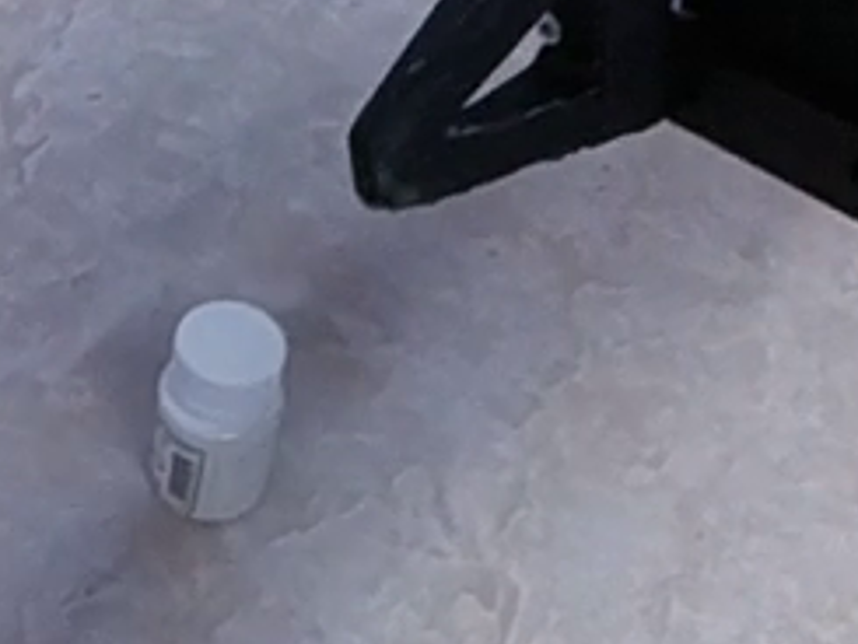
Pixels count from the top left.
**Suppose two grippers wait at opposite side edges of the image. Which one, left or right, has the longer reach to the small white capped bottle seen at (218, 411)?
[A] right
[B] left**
[A]

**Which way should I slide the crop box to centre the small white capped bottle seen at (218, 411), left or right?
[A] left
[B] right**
[A]

